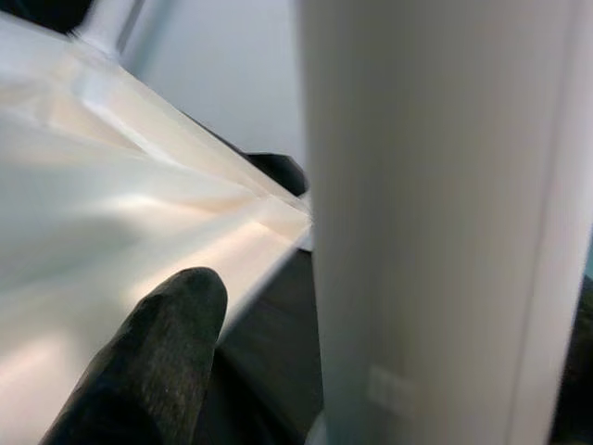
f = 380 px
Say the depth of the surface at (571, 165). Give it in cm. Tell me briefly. Maybe 6.1 cm.
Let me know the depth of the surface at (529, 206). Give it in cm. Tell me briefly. Approximately 6.1 cm.
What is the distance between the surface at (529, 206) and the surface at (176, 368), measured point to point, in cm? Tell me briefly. It comes to 6.6 cm.
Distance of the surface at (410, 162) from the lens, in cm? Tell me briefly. Roughly 6.1 cm.
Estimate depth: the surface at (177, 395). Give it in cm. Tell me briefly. I'd say 6.5 cm.
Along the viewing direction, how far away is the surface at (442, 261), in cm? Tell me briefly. Approximately 6.4 cm.
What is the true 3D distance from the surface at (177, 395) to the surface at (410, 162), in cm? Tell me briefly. Straight line: 5.6 cm.
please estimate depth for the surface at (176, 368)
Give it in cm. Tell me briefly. 6.7 cm or so.
